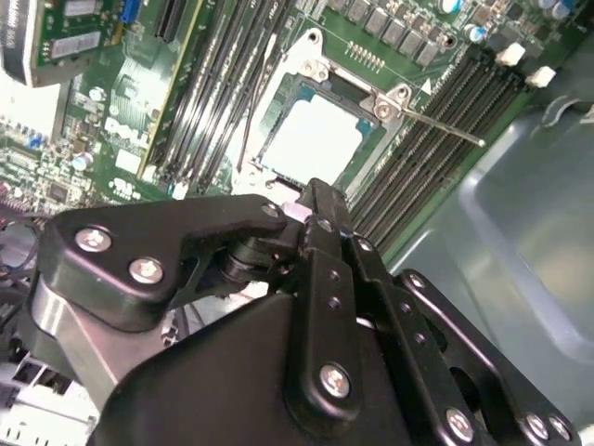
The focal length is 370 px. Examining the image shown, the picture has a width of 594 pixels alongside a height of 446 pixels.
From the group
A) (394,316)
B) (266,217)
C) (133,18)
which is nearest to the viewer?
(394,316)

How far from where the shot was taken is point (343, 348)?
0.070 meters

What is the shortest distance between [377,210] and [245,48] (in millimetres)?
124

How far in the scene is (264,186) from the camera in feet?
0.749

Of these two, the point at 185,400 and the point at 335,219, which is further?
the point at 335,219

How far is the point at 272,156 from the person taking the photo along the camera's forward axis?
0.711 ft

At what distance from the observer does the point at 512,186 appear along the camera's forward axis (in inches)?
7.53

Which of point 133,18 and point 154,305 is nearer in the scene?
point 154,305

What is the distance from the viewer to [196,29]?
0.163 metres

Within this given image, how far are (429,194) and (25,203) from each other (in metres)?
0.270

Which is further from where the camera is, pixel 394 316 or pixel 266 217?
pixel 266 217

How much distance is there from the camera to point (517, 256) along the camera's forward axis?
167mm

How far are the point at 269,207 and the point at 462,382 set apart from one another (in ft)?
0.242

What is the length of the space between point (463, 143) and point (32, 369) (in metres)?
0.309

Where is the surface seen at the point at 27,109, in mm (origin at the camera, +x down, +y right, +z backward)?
(-63, -152, -205)

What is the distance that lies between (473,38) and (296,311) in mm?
170

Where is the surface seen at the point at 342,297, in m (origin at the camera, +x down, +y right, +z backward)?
(0.018, 0.011, -0.085)

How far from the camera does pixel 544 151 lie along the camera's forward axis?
0.597ft

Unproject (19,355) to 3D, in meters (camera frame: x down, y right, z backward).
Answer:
(0.089, -0.184, -0.242)

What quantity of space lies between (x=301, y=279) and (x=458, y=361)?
51 millimetres

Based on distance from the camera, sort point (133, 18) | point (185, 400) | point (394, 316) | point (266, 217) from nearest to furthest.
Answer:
point (185, 400) → point (394, 316) → point (266, 217) → point (133, 18)

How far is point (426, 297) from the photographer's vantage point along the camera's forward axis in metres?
0.111

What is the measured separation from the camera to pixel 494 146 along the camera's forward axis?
21.4cm
